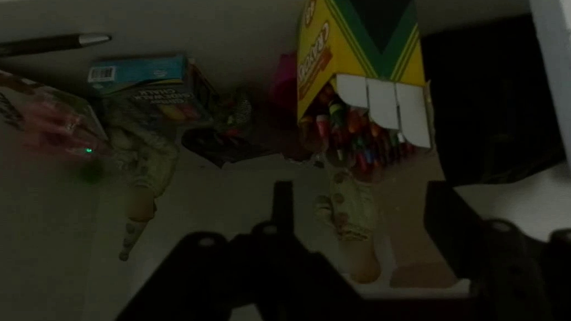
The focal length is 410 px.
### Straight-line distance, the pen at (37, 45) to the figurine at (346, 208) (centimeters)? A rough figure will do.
29 cm

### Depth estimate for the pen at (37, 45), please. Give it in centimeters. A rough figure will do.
33 cm

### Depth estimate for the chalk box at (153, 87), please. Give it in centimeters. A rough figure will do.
35 cm

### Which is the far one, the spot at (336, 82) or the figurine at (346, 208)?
The figurine at (346, 208)

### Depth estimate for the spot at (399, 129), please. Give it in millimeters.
223 mm

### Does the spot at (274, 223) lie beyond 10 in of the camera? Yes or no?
No

